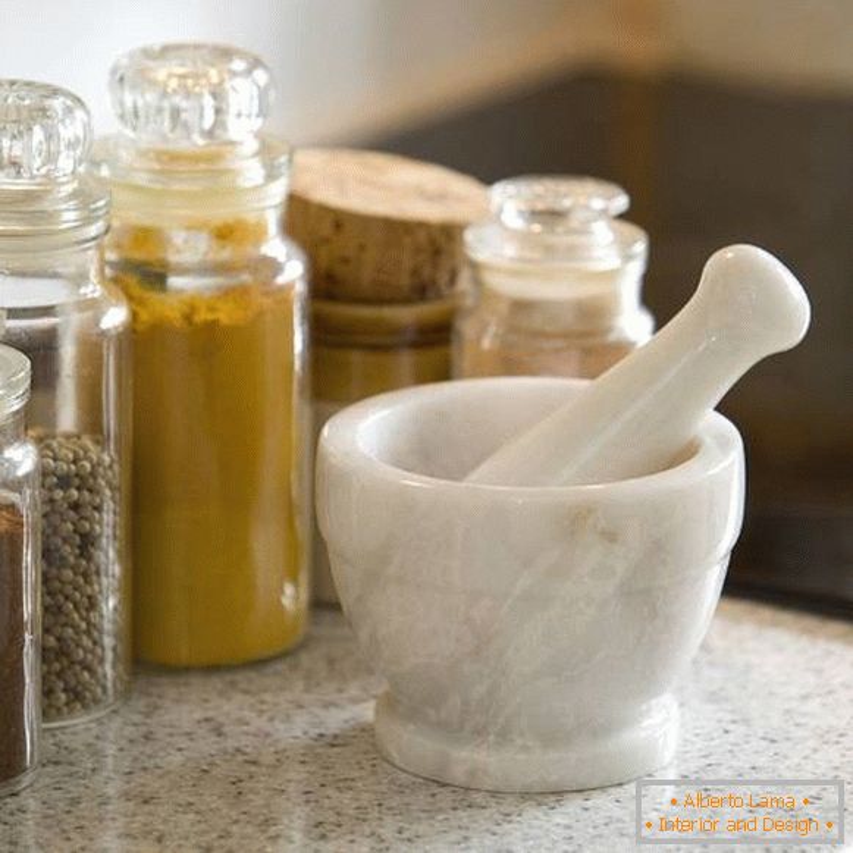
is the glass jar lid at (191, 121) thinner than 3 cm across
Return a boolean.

False

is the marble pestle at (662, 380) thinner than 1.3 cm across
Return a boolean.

False

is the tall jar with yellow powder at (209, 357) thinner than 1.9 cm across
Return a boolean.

False

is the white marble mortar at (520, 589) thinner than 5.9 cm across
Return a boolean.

False

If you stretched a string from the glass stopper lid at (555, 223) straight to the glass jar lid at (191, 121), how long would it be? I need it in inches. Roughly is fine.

Somewhere around 5 in.

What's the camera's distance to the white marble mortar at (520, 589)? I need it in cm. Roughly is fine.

The camera is 85 cm from the white marble mortar at (520, 589).

